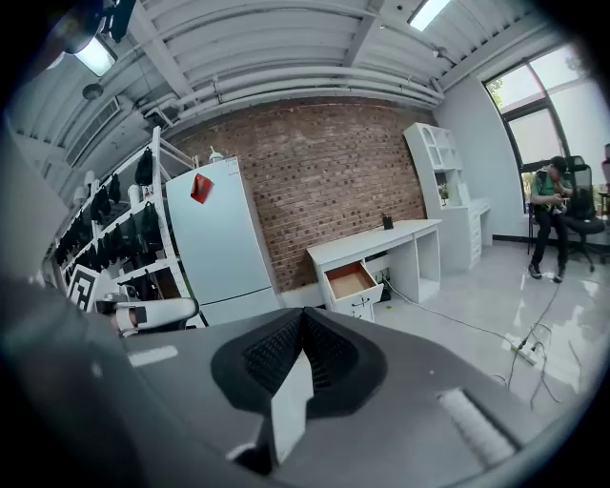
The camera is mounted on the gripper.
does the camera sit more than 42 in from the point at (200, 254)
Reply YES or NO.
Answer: NO.
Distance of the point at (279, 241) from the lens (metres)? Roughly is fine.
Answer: About 1.46 m.
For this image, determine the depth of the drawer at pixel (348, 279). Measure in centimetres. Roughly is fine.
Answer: About 105 cm.
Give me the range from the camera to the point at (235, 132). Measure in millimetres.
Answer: About 1306 mm.
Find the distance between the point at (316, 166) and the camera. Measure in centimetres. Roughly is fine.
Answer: About 146 cm.
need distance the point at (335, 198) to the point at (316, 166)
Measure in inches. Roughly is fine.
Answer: About 16 in.
